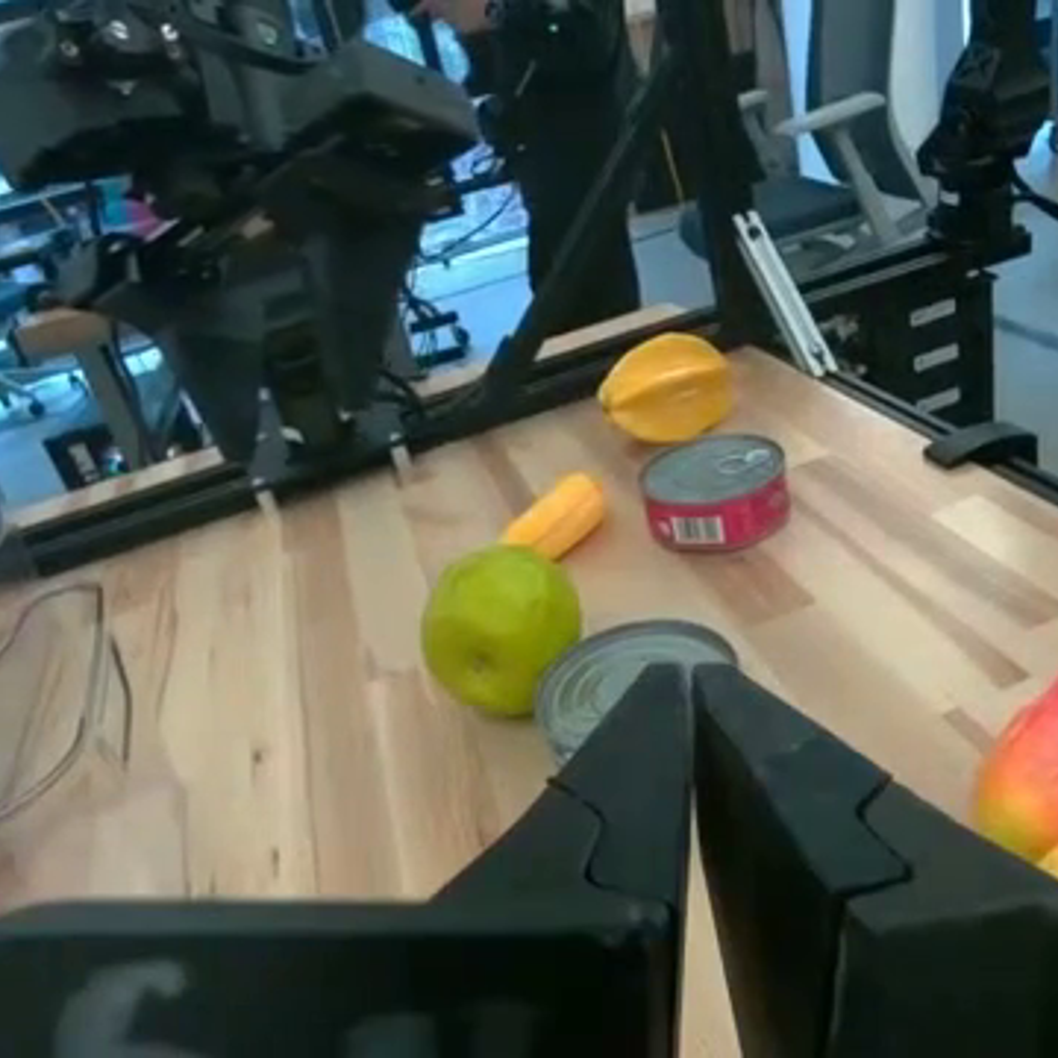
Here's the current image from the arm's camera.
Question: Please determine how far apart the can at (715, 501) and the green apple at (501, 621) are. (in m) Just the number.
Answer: 0.157

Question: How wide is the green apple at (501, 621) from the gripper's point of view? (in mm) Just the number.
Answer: 60

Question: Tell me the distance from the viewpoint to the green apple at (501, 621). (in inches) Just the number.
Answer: 16.1

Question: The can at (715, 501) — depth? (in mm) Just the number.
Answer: 513

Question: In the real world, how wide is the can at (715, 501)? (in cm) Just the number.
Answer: 7.9

